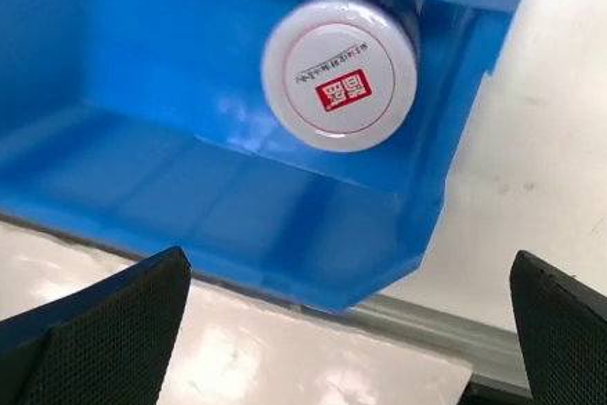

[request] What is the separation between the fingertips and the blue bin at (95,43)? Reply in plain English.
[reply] Approximately 255 mm.
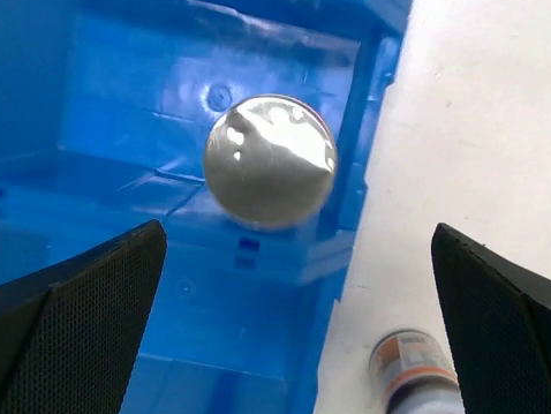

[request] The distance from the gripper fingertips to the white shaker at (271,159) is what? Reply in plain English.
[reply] About 51 mm.
